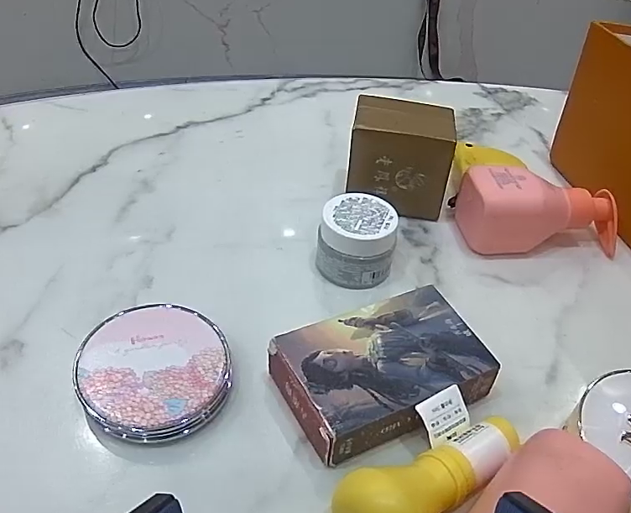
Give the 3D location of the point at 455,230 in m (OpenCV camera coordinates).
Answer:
(0.084, -0.017, 0.375)

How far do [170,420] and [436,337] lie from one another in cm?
12.2

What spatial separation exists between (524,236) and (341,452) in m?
0.179

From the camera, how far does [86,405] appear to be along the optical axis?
9.79 inches

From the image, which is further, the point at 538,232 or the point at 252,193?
the point at 252,193

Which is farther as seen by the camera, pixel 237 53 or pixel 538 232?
pixel 237 53

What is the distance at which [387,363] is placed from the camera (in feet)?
0.862

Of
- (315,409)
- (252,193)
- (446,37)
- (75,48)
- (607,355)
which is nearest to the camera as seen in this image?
(315,409)

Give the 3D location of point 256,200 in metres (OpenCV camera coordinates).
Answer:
(-0.036, -0.035, 0.383)

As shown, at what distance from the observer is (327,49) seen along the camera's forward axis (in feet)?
4.597

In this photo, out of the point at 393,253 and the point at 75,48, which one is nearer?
the point at 393,253

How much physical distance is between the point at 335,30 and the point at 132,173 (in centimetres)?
108.8

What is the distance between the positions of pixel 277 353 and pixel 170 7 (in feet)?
4.002

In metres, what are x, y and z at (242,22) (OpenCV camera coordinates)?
(-0.165, -0.529, 1.334)

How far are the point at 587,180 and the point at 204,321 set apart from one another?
0.285 meters

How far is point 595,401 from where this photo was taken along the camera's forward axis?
0.248 metres

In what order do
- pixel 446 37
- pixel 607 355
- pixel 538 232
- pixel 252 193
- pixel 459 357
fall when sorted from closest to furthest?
pixel 459 357, pixel 607 355, pixel 538 232, pixel 252 193, pixel 446 37

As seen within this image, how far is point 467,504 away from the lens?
0.229 metres

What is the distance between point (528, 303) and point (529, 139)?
194 mm

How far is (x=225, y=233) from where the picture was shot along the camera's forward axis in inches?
14.07

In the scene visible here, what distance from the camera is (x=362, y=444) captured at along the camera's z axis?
0.248 m

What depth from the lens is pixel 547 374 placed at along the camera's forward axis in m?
0.294

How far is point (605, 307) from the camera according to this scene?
334 mm
